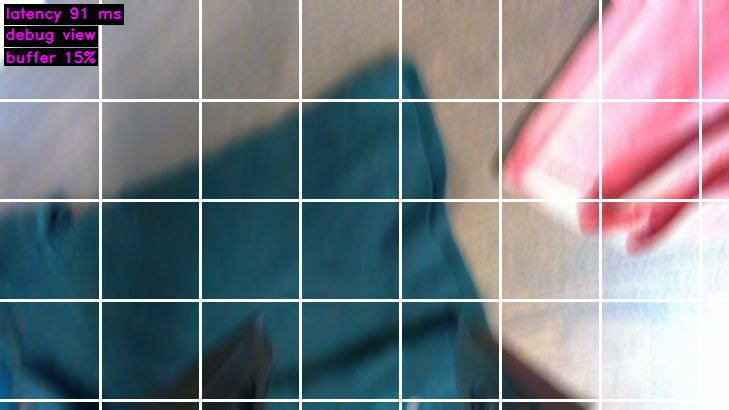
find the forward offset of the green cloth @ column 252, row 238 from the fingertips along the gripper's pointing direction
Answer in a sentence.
That'd be 16.5 centimeters.
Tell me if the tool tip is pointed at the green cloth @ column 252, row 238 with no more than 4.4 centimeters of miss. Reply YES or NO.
NO.
